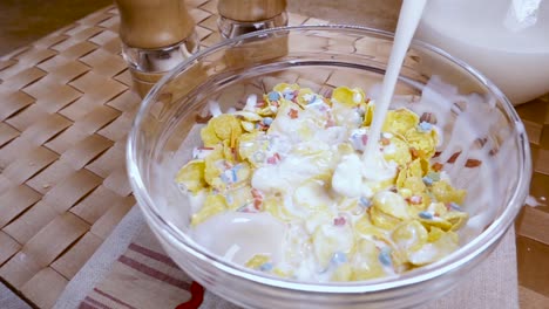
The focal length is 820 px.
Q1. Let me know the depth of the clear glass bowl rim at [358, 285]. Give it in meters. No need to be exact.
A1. 0.36

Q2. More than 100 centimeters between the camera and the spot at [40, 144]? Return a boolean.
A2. false

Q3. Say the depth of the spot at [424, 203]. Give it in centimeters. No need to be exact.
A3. 44

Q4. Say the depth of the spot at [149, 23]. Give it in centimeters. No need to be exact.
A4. 53

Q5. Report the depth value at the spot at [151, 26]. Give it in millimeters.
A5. 534

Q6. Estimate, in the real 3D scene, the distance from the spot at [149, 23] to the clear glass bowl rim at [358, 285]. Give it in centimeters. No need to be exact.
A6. 25

